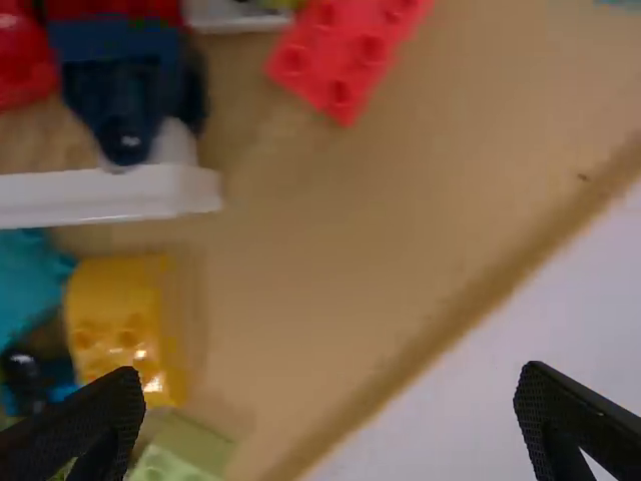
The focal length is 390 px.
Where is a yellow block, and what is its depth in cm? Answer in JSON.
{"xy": [114, 317], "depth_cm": 13.7}
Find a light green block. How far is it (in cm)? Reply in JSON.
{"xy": [184, 451], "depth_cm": 15.8}
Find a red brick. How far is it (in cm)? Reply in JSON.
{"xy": [342, 50], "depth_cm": 12.1}
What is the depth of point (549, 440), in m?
0.08
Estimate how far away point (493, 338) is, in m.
0.16
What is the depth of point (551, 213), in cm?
14.3
